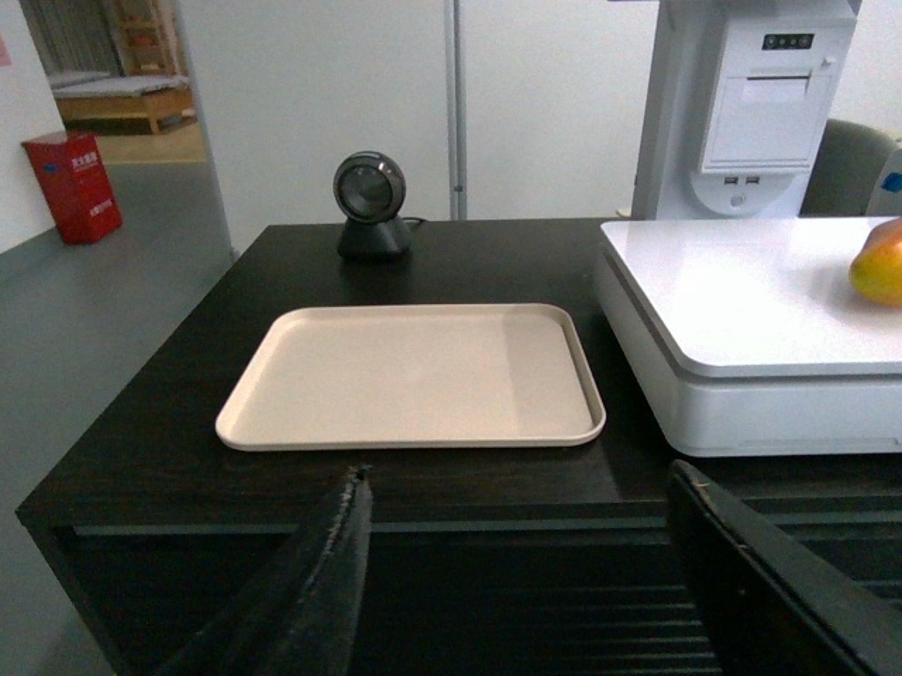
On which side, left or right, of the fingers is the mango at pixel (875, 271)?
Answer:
right
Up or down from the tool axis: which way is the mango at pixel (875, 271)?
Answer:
down
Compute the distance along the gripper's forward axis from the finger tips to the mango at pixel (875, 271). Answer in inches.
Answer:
11.4
